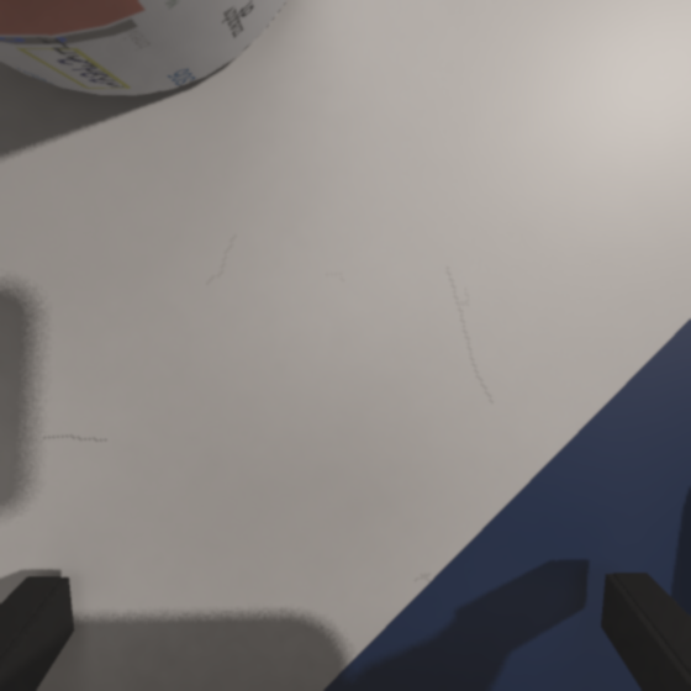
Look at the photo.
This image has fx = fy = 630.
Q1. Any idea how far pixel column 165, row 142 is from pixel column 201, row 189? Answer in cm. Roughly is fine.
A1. The distance is about 1 cm.

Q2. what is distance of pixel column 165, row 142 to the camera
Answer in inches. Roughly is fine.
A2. Approximately 4 in.

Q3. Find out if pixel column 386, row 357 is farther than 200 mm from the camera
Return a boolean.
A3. false

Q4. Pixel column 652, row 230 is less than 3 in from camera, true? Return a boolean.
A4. false

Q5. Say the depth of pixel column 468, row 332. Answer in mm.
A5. Pixel column 468, row 332 sits about 117 mm away.

